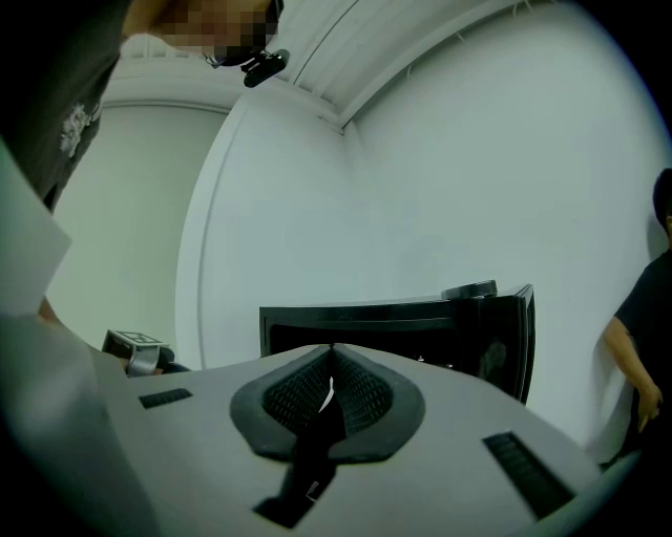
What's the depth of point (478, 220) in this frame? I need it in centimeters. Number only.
56.9
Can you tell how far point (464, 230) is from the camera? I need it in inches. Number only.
24.6
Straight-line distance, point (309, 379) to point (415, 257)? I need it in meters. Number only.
0.884
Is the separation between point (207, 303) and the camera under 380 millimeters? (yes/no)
No.
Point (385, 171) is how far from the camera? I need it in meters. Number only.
0.987
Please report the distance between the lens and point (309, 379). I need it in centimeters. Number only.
7.9
